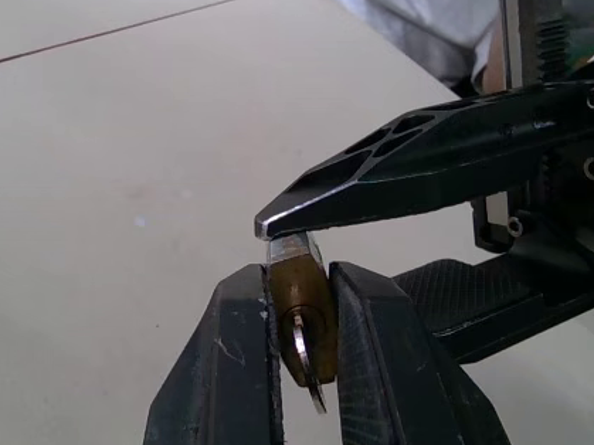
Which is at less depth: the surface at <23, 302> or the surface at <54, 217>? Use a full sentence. Checking the surface at <23, 302> against the surface at <54, 217>, the one with less depth is the surface at <23, 302>.
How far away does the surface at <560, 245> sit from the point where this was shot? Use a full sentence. Relative to the camera, the surface at <560, 245> sits at a depth of 5.6 inches.
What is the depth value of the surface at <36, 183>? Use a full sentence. From the lens, the surface at <36, 183> is about 8.3 inches away.
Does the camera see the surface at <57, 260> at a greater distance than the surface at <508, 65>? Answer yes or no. yes
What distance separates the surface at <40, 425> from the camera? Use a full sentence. The surface at <40, 425> has a depth from the camera of 5.9 inches.
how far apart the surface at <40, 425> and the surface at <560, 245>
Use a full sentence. The actual distance between the surface at <40, 425> and the surface at <560, 245> is close to 5.8 inches.
